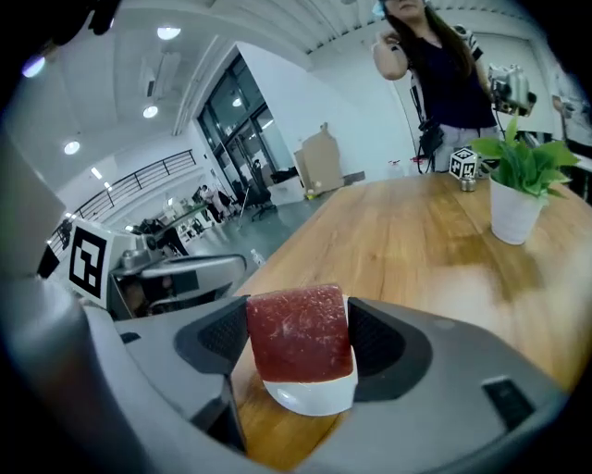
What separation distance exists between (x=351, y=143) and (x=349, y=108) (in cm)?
63.1

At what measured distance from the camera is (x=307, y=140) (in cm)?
258.6

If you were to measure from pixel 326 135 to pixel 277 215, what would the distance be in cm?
185.3

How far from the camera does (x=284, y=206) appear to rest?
3.187 meters

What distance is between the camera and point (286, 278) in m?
0.286

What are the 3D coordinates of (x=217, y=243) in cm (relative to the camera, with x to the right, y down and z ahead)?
(-184.5, 24.3, 296.9)

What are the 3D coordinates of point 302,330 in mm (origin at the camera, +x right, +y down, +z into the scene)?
(2, 55, 70)

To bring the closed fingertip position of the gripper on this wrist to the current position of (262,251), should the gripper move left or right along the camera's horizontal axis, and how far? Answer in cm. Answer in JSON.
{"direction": "left", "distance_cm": 45.7}

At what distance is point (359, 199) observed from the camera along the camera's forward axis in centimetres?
48.9

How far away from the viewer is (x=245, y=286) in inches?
12.50

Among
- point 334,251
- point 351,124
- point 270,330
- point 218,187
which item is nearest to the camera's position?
point 270,330

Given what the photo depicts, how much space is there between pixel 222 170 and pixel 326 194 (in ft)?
15.929

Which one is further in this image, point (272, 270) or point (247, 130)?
point (247, 130)

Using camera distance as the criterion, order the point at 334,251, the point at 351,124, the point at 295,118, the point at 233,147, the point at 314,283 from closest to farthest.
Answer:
1. the point at 314,283
2. the point at 334,251
3. the point at 351,124
4. the point at 295,118
5. the point at 233,147

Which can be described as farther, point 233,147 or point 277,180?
point 233,147

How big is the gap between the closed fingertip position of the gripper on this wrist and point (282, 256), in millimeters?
263

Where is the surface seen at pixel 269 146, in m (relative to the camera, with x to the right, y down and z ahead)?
(-0.788, -2.404, 3.526)

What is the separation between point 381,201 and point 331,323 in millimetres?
445

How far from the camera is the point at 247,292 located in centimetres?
29.5

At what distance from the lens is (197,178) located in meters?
5.621

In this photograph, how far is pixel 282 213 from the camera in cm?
281.8

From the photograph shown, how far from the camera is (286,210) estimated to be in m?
2.893

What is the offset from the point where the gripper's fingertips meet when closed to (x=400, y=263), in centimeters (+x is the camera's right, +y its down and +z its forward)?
(17.6, -0.2, 9.0)

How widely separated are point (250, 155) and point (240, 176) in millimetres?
1078

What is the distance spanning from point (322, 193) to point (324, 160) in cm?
68.1

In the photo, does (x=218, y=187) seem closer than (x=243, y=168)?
No

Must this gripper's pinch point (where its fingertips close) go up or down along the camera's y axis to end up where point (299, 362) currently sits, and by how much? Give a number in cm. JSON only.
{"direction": "down", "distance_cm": 2.1}
